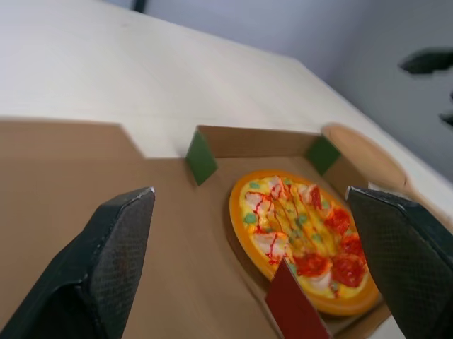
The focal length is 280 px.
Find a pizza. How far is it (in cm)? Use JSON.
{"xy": [294, 225], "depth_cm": 27.8}
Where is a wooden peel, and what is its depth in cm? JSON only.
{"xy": [370, 159], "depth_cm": 53.7}
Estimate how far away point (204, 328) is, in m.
0.18
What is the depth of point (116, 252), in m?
0.07
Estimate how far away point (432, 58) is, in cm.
30.5
